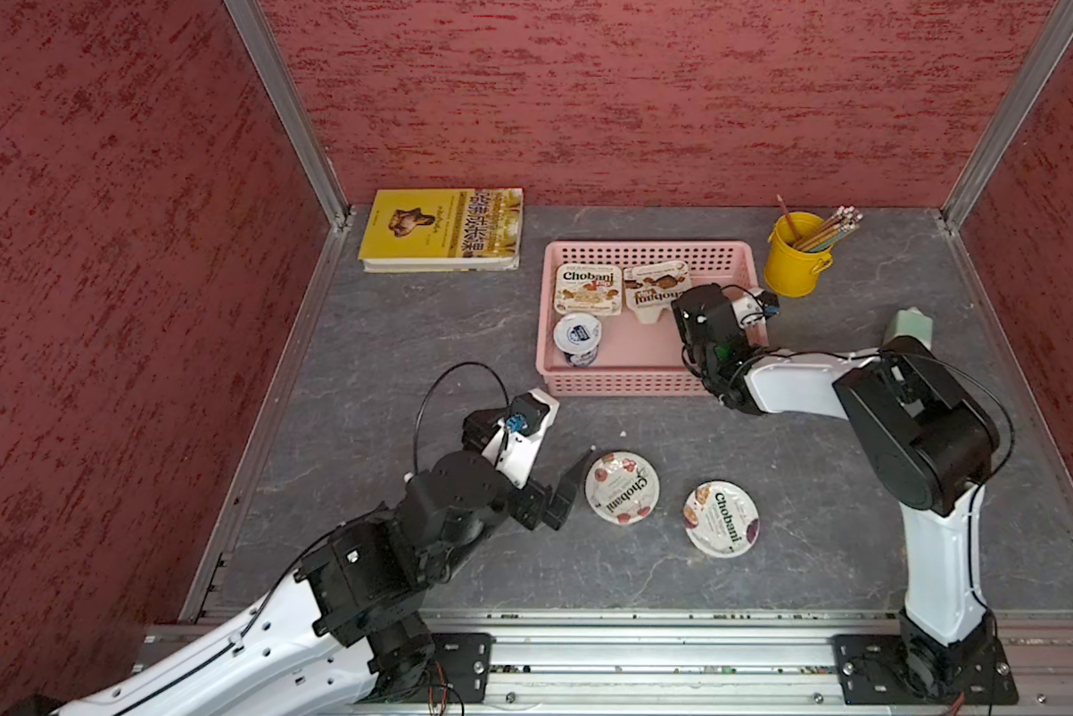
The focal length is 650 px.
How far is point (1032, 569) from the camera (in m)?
0.84
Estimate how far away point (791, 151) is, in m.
1.17
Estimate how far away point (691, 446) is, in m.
0.93
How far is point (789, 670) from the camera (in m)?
0.77
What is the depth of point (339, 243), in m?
1.22
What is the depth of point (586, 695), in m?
0.75
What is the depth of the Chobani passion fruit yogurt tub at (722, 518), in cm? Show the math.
Physical span ≈ 10.0 cm
Edges: (722, 476), (722, 560)
Span in the image = 560 - 476 = 84 px
Distance from the camera = focal length × physical span / span in the image = 650 × 10.0 / 84 = 77.4 cm
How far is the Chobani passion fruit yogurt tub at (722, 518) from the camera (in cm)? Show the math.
Physical span ≈ 10.0 cm
Edges: (682, 518), (762, 518)
Span in the image = 762 - 682 = 80 px
Distance from the camera = focal length × physical span / span in the image = 650 × 10.0 / 80 = 81.2 cm
